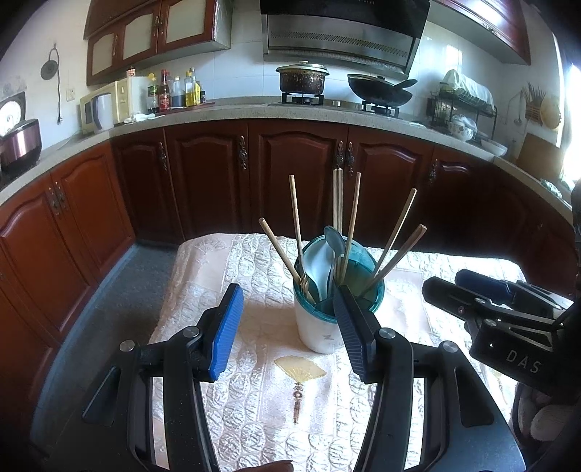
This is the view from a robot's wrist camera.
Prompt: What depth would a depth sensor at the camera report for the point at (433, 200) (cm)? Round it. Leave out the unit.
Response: 88

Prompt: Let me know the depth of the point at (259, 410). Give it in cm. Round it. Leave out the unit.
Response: 22

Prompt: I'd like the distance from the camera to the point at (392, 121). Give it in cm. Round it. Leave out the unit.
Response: 71

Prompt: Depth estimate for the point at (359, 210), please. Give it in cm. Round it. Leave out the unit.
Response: 96

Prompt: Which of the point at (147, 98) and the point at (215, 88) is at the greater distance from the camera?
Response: point at (215, 88)

